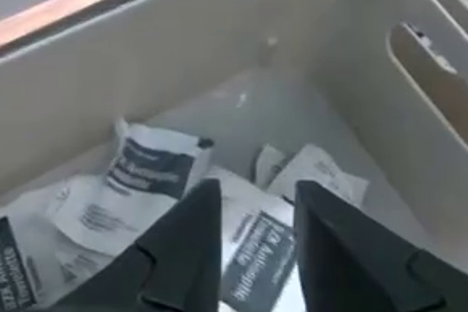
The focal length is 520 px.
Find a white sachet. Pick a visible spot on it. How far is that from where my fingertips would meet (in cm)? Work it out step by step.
Where the fingertips would meet: at (258, 212), depth ≈ 11.0 cm
White sachet: at (162, 162), depth ≈ 20.5 cm
Ahead = object depth - fingertip depth = 20.5 - 11.0 = 9.5 cm
Right of the fingertips ≈ -2.9 cm
Down from the fingertips ≈ -0.3 cm
Total distance = sqrt(ahead^2 + right^2 + down^2) = sqrt(9.5^2 + (-2.9)^2 + (-0.3)^2) = 9.9 cm
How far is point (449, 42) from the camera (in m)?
0.18
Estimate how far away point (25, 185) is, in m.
0.20
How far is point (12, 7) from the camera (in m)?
1.23
